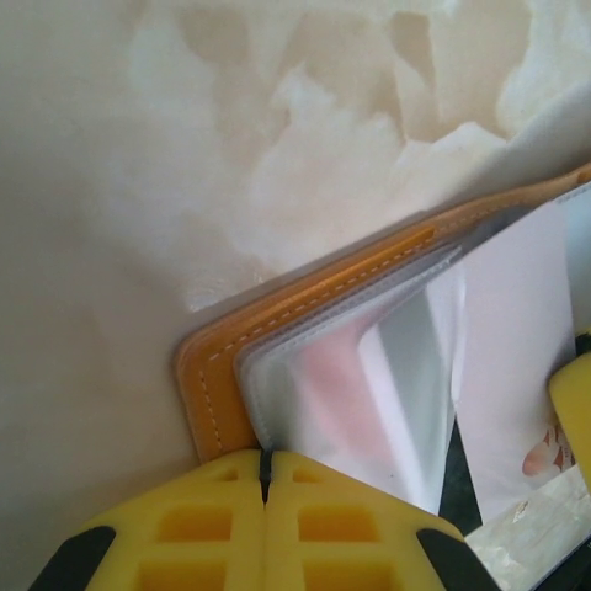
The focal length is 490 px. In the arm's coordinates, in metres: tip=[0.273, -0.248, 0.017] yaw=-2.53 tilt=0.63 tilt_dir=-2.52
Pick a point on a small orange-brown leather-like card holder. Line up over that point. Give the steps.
Small orange-brown leather-like card holder: pixel (211, 392)
Where the gripper would land: (252, 462)
Gap right in the picture ≈ -0.010 m
Gap up in the picture ≈ 0.023 m
Picture right, in the arm's axes = (cos(yaw), sin(yaw)) = (cos(-2.53), sin(-2.53)) = (-0.819, -0.574)
Picture up, in the arm's axes = (-sin(yaw), cos(yaw)) = (0.574, -0.819)
Move = gap right * picture right + gap up * picture up = -0.010 * (-0.819, -0.574) + 0.023 * (0.574, -0.819) = (0.021, -0.013) m
New position = tip + move = (0.273, -0.248) + (0.021, -0.013) = (0.294, -0.261) m
Length of the move = sqrt(0.021^2 + (-0.013)^2) = 0.025 m
Already lined up (within 0.02 m)? 0.025 >= 0.02, so no
